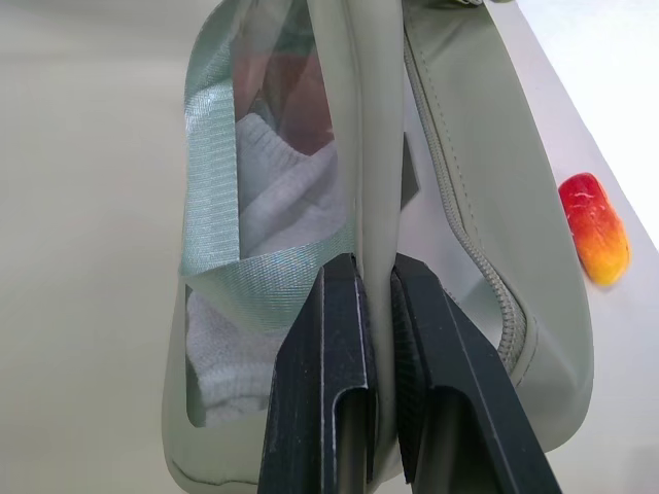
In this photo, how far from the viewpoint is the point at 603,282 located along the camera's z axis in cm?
41.2

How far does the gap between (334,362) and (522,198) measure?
8.9 cm

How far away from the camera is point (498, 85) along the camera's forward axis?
0.448 feet

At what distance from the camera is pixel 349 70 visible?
0.099 m

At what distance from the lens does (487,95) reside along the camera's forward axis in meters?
0.135

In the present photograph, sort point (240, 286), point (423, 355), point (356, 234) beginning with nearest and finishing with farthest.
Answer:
point (423, 355), point (356, 234), point (240, 286)

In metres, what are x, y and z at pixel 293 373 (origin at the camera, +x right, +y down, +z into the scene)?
(-0.004, 0.019, 0.061)

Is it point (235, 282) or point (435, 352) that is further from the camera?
point (235, 282)

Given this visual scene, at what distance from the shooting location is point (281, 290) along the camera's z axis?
0.369 ft

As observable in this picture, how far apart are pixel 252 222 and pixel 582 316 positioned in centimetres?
10.7

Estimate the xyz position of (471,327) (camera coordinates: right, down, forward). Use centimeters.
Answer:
(2.4, 1.4, 6.7)

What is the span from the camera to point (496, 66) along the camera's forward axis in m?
0.139

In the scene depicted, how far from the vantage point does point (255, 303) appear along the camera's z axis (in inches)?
4.63

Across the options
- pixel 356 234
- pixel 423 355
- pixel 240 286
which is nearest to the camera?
pixel 423 355

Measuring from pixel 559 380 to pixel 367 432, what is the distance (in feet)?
0.189

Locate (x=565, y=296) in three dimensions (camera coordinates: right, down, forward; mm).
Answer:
(65, 14, 108)

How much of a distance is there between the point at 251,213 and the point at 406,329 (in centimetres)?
9.7

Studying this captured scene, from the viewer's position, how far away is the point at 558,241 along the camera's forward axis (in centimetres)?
11.7

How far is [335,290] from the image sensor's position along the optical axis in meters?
0.072

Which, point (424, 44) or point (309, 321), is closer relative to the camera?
point (309, 321)

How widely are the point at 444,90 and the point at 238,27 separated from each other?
89mm

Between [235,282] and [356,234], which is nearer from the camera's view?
[356,234]
